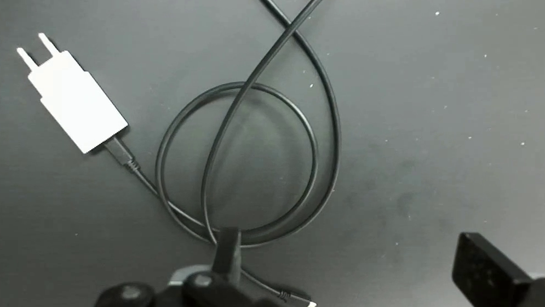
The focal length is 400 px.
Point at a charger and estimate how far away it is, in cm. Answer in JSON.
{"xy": [76, 102], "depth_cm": 30.5}
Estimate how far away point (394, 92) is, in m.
0.355
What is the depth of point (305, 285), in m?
0.400
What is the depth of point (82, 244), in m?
0.353
